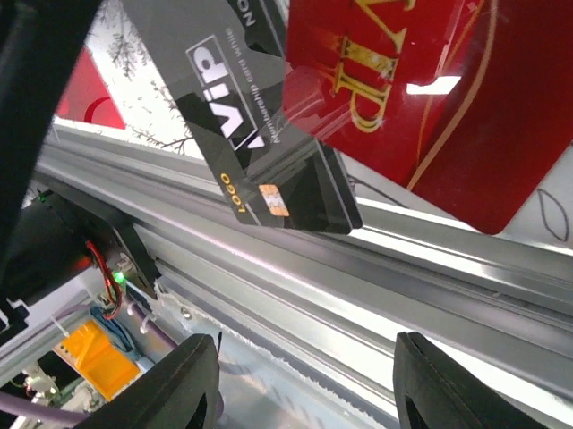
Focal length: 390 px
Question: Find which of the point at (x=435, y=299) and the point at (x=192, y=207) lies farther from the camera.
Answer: point at (x=192, y=207)

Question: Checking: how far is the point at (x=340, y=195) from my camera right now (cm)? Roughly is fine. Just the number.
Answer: 10

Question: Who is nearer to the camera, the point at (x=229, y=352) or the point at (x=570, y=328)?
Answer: point at (x=570, y=328)

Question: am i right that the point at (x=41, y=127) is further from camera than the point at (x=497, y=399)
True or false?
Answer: True.

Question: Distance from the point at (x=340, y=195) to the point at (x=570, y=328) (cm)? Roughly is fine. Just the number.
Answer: 6

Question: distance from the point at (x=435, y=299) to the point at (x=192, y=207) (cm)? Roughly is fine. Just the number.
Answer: 11

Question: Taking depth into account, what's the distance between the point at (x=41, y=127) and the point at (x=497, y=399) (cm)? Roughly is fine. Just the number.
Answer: 10

